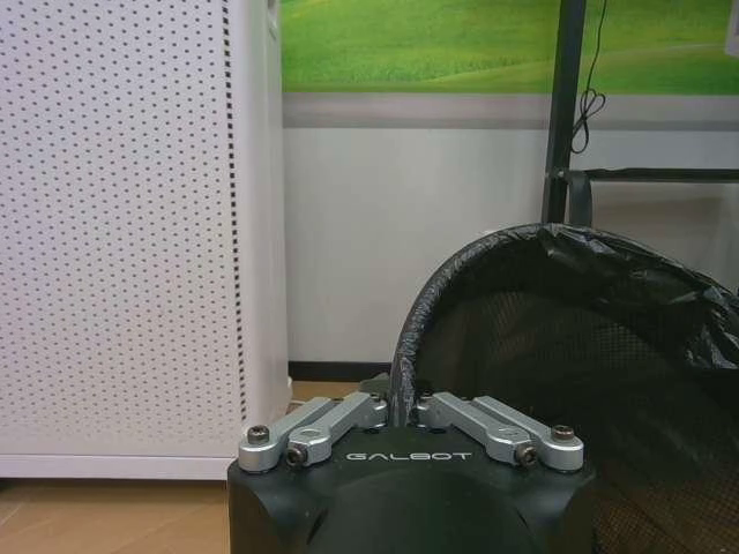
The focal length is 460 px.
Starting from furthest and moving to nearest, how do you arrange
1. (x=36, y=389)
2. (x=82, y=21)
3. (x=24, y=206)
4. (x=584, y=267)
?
(x=36, y=389) > (x=24, y=206) > (x=82, y=21) > (x=584, y=267)

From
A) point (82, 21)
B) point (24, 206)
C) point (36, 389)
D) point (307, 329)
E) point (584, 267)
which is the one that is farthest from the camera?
point (307, 329)

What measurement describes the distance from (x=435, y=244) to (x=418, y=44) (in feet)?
1.62

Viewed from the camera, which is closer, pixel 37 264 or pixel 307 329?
pixel 37 264

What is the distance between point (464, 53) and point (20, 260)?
102.1 centimetres

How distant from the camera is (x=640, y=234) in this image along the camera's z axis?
1198mm

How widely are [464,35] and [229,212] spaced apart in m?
0.79

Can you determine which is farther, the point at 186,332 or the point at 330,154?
the point at 330,154

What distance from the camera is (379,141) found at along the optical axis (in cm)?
115.7

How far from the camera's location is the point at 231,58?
25.06 inches

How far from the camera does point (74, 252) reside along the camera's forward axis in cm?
69.0

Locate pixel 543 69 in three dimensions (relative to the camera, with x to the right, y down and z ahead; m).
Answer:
(0.426, -0.533, 1.116)

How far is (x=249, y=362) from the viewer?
0.74 meters

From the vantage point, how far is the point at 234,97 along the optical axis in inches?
25.52

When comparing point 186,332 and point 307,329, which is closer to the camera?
point 186,332

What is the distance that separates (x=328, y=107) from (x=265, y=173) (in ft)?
1.51

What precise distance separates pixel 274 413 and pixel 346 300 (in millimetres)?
447

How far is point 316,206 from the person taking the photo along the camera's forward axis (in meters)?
1.19

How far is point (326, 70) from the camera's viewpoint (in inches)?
44.11

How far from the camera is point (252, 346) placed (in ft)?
2.42

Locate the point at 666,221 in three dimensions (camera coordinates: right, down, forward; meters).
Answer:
(0.781, -0.170, 1.191)

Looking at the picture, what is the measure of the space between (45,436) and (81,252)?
0.33 meters

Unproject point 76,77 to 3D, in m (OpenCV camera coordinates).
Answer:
(-0.415, -0.294, 0.640)
